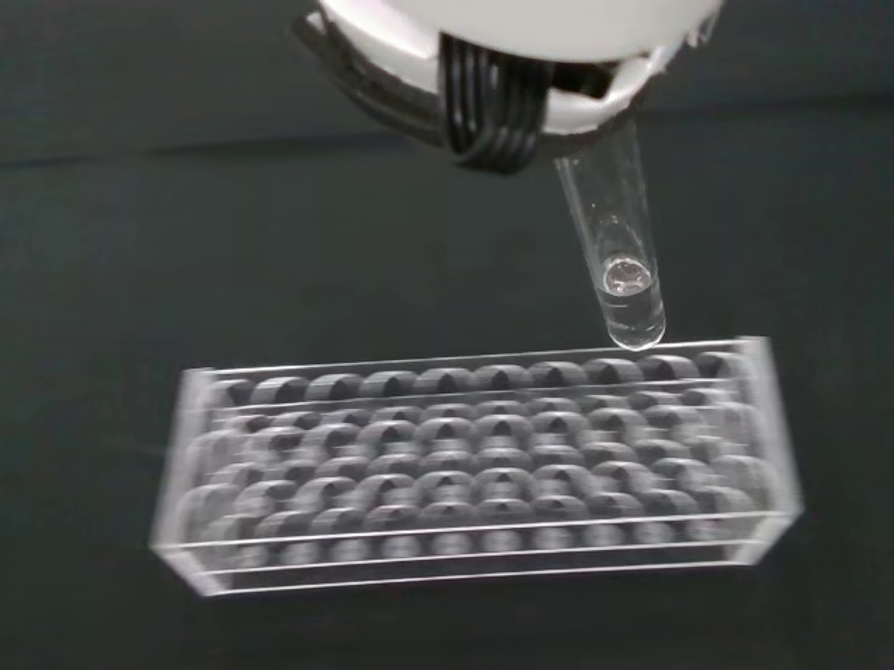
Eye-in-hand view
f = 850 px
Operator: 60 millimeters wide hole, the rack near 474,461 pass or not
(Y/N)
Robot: N
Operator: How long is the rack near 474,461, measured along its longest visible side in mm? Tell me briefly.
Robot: Judging from the image, the rack near 474,461 is about 317 millimeters long.
